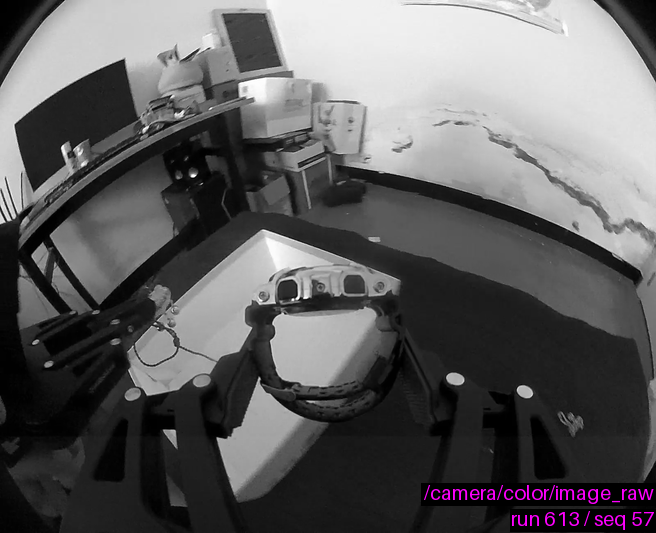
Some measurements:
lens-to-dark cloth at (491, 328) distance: 13 inches
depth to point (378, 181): 64 inches
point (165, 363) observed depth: 12 inches
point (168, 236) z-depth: 49 inches
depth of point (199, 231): 43 inches
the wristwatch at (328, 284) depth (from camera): 4 inches
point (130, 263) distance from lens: 43 inches
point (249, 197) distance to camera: 45 inches
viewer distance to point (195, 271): 20 inches
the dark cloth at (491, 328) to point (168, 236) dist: 61 inches
